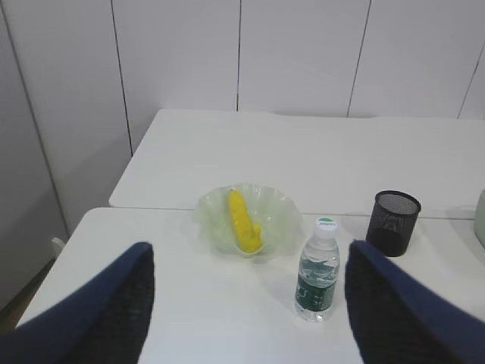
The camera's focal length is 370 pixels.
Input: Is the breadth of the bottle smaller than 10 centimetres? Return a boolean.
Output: True
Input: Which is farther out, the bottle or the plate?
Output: plate
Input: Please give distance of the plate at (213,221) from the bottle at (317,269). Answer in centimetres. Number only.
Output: 29.0
